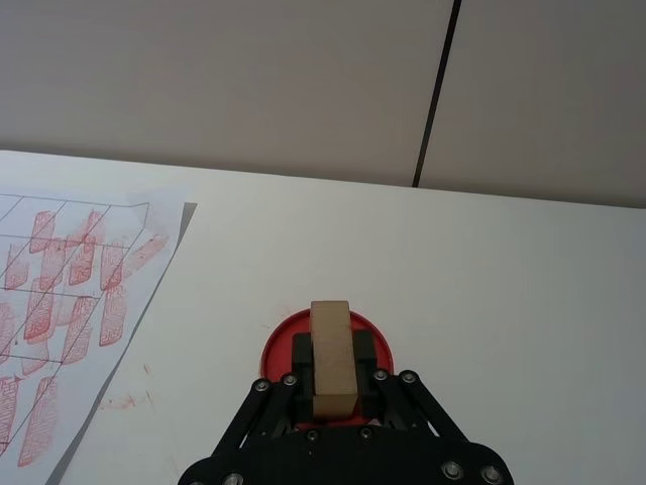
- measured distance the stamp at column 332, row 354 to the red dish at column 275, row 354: 0.053m.
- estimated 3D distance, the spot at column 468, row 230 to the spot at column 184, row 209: 0.200m.
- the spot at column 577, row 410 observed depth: 0.198m.
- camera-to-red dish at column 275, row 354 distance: 0.208m.
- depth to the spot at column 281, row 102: 0.271m.
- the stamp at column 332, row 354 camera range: 0.165m.
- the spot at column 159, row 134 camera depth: 0.303m.
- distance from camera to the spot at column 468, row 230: 0.273m.
